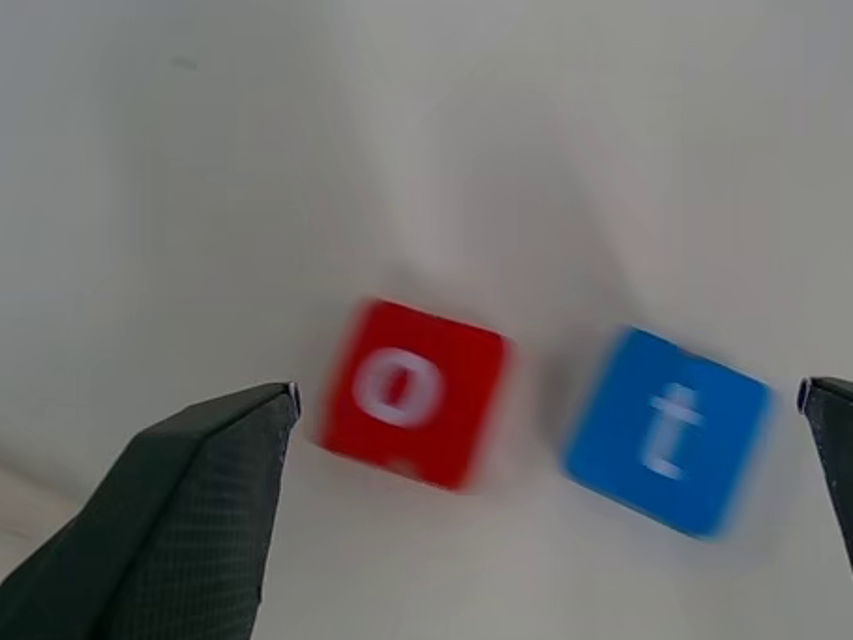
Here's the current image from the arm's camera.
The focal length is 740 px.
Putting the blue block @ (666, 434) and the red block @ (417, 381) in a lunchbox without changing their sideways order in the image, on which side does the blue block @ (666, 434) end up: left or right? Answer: right
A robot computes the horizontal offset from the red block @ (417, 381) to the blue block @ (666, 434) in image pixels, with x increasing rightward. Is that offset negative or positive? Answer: positive
